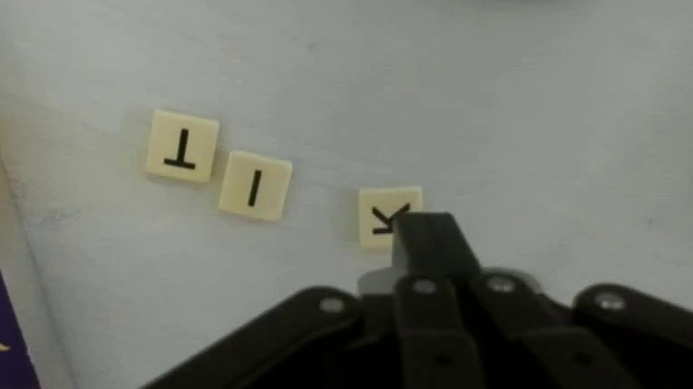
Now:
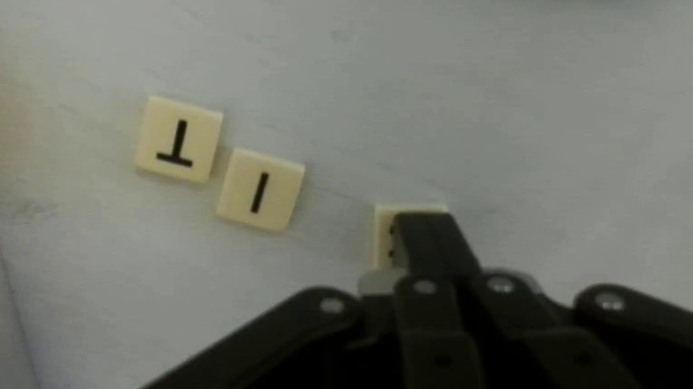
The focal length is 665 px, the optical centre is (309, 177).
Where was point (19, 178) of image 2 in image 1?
[46, 189]
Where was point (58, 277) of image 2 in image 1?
[84, 274]
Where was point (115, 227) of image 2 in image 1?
[131, 227]
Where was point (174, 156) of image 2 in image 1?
[179, 161]
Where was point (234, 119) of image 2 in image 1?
[229, 125]
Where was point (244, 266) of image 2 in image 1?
[245, 254]
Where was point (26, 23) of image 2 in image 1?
[47, 55]
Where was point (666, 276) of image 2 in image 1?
[618, 240]
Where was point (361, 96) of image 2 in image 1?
[336, 99]
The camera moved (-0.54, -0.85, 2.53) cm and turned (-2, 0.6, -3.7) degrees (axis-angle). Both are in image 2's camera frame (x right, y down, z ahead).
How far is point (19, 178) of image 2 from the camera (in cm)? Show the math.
Match in image 1: (46, 189)
Lens distortion: small
Corrected for the turn = (46, 189) rotated by (2, -0.6, 3.7) degrees = (38, 148)
Parallax in y = 148 - 178 = -30 px
Pixels from centre = 148 - 177 = -29 px
Depth = (focal length * move down - pixels from centre * move ahead) / parallax = (665 * (-0.85) - (-29) * 2.53) / (-30) = (-565.25 - (-73.37)) / (-30) = -491.88 / (-30) = 16.4 cm
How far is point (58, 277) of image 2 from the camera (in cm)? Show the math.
Match in image 1: (84, 274)
Lens distortion: small
Corrected for the turn = (84, 274) rotated by (2, -0.6, 3.7) degrees = (72, 236)
Parallax in y = 236 - 277 = -41 px
Pixels from centre = 236 - 177 = 59 px
Depth = (focal length * move down - pixels from centre * move ahead) / parallax = (665 * (-0.85) - 59 * 2.53) / (-41) = (-565.25 - 149.27) / (-41) = -714.52 / (-41) = 17.4 cm
